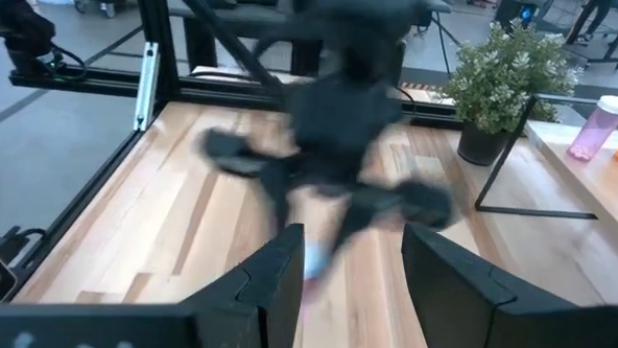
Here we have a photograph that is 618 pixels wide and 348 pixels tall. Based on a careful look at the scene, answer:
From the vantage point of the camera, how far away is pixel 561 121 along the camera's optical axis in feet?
1.309

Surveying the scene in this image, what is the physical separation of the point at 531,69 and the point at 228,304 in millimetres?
521

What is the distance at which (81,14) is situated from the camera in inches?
138.44

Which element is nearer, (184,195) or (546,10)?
(184,195)

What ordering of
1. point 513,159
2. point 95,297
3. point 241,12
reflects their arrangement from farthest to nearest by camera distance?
point 241,12
point 513,159
point 95,297

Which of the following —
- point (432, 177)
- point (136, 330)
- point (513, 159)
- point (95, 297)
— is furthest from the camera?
point (513, 159)

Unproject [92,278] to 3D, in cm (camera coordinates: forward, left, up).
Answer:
(35.1, 22.2, -10.7)

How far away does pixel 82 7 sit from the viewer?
11.916ft

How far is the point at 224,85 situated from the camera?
700mm

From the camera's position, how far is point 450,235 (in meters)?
0.441

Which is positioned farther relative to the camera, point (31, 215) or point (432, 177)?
point (432, 177)

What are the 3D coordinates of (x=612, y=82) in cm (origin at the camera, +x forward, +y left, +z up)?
(328.4, -309.9, 94.0)

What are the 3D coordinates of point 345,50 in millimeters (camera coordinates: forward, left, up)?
(221, -24, 81)

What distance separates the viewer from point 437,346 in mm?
79

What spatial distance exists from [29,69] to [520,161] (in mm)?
913

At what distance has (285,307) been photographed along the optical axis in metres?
0.078

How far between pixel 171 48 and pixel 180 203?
12.77 inches

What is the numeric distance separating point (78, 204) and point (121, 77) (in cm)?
35.3

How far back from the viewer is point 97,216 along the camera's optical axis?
419 mm

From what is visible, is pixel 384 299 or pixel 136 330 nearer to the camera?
pixel 136 330

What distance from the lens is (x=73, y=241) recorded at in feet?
1.267

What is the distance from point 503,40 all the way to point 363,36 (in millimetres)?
365

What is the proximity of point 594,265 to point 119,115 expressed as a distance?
0.795m
